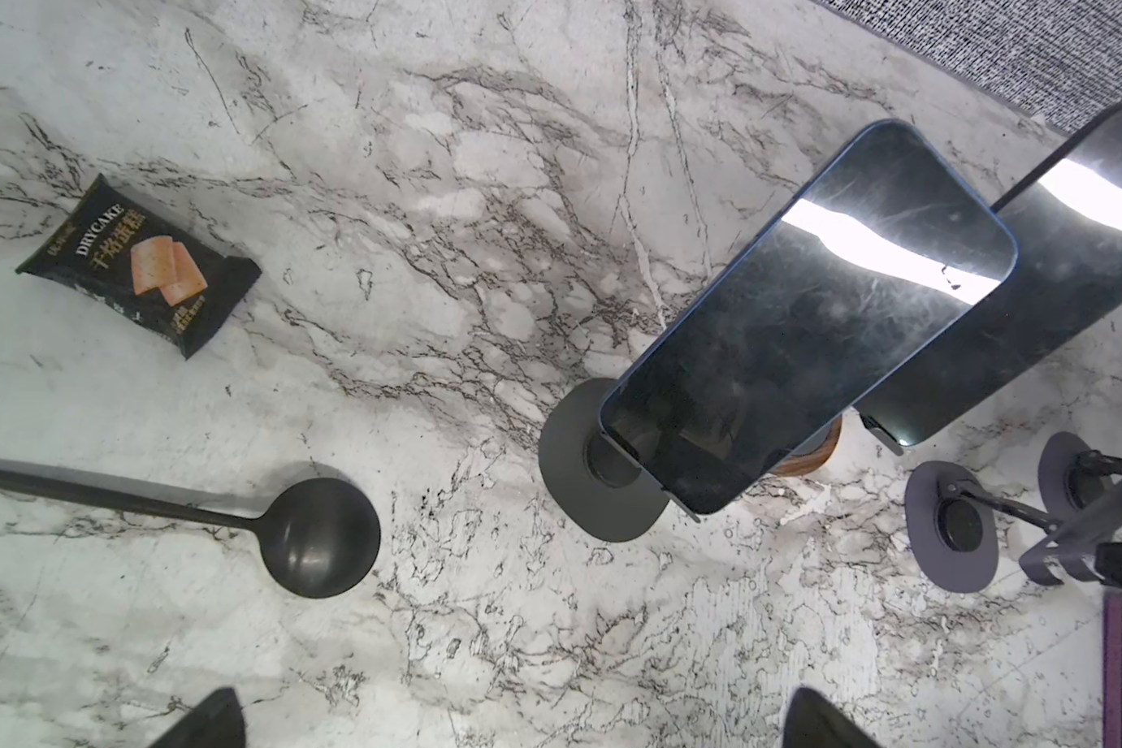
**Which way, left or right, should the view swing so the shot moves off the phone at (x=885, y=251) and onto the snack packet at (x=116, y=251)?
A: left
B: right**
A

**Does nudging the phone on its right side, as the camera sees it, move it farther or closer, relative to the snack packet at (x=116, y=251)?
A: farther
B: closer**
B

